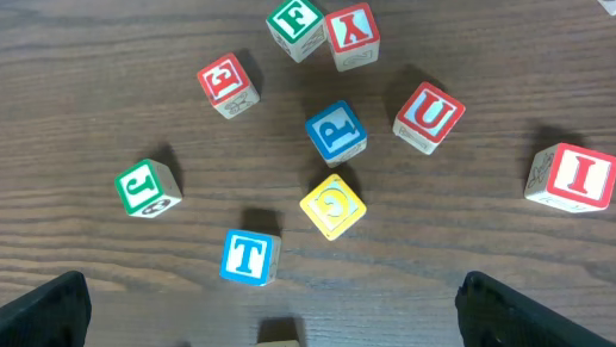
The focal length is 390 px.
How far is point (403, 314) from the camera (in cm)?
24.2
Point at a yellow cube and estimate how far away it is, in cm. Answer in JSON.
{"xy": [334, 206], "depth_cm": 23.4}
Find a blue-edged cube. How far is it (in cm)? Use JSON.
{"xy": [336, 132], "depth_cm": 24.3}
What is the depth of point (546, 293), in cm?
22.7
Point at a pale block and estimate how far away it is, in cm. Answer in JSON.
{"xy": [572, 174], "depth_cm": 21.0}
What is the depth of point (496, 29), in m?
0.26
